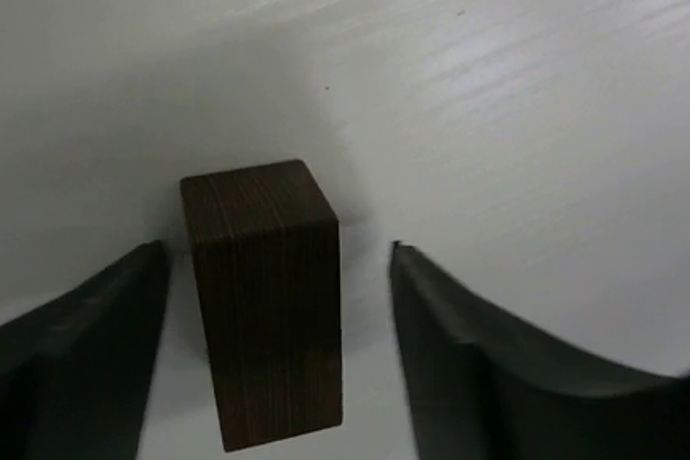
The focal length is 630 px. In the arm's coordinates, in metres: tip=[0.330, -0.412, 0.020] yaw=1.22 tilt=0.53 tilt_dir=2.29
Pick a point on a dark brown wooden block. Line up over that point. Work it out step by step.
Dark brown wooden block: pixel (262, 227)
Where the gripper would land: (274, 254)
Error right in the image ≈ -0.007 m
Error up in the image ≈ 0.020 m
Image right, in the arm's axes = (cos(yaw), sin(yaw)) = (cos(1.22), sin(1.22)) = (0.344, 0.939)
Image up, in the arm's axes = (-sin(yaw), cos(yaw)) = (-0.939, 0.344)
Move = error right × image right + error up × image up = -0.007 × (0.344, 0.939) + 0.020 × (-0.939, 0.344) = (-0.021, 0.000) m
Goal = tip + move = (0.330, -0.412) + (-0.021, 0.000) = (0.309, -0.412) m
Distance to move = √((-0.021)² + 0.000²) = 0.021 m
Already lined up (within 0.02 m)? 0.021 ≥ 0.02, so no
